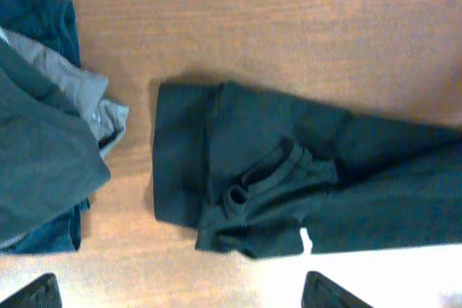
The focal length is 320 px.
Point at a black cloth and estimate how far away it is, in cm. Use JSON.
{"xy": [277, 164], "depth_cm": 37.3}
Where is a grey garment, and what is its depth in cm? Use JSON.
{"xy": [82, 85], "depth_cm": 36.5}
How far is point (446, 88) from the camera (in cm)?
41.9
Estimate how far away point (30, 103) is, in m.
0.32
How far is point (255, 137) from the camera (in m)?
0.38
